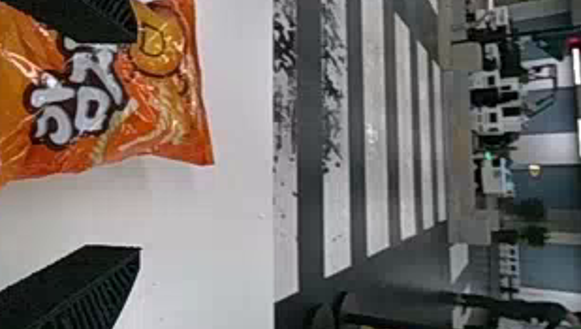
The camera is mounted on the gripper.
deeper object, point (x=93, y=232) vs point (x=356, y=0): Point (x=356, y=0)
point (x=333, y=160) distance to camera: 259.1 cm
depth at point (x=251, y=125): 53.9 cm
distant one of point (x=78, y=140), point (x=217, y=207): Point (x=217, y=207)
